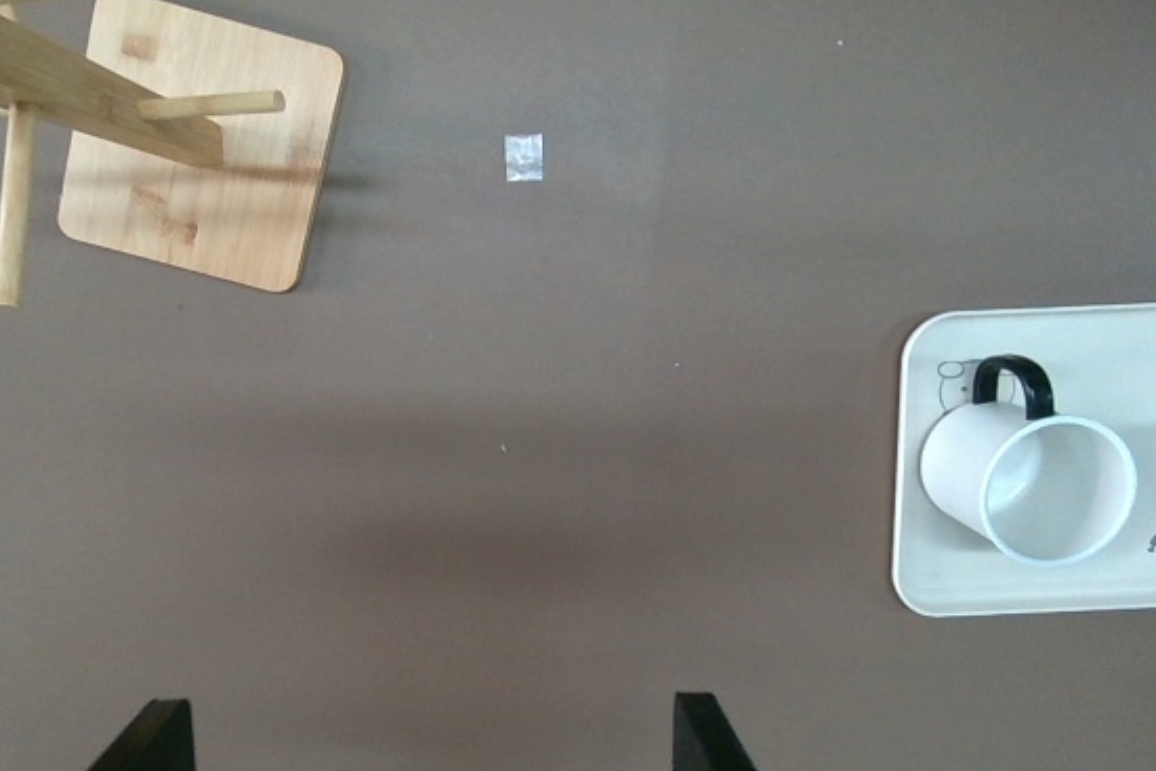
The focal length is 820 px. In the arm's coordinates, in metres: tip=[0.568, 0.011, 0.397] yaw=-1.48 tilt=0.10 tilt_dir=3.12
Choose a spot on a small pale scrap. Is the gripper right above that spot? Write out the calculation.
Small pale scrap: pixel (522, 146)
Going straight down, the gripper lands at: (482, 385)
Error right in the image ≈ 0.030 m
Error up in the image ≈ 0.159 m
Image right, in the arm's axes = (cos(yaw), sin(yaw)) = (cos(-1.48), sin(-1.48)) = (0.091, -0.996)
Image up, in the arm's axes = (-sin(yaw), cos(yaw)) = (0.996, 0.091)
Move = error right * image right + error up * image up = 0.030 * (0.091, -0.996) + 0.159 * (0.996, 0.091) = (0.161, -0.015) m
Goal = tip + move = (0.568, 0.011) + (0.161, -0.015) = (0.729, -0.004) m
Length of the move = sqrt(0.161^2 + (-0.015)^2) = 0.162 m
Lined up (within 0.02 m)? 0.162 >= 0.02, so no
